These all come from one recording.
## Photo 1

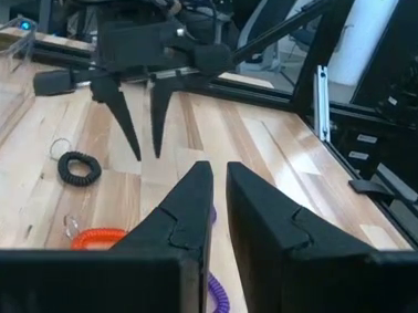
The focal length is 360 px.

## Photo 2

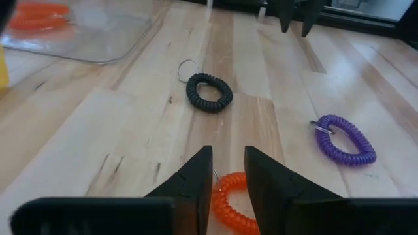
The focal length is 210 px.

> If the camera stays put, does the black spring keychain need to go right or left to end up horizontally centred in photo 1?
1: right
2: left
1
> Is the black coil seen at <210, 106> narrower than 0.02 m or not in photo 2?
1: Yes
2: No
2
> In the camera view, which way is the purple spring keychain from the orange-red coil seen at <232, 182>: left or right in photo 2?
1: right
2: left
1
